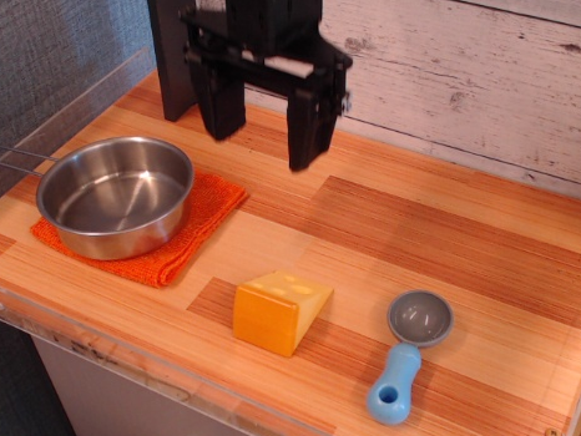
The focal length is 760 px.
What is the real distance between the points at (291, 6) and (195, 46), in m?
0.063
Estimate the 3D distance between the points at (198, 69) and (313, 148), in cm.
7.4
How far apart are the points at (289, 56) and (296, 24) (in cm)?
2.2
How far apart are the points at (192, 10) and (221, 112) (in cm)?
5.5
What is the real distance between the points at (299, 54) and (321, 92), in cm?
2.1
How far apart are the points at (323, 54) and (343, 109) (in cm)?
2.8
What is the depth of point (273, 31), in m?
0.362
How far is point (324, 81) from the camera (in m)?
0.369
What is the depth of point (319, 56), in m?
0.364
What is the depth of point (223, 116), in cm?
42.3
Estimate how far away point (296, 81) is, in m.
0.382
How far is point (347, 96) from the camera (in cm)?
37.3
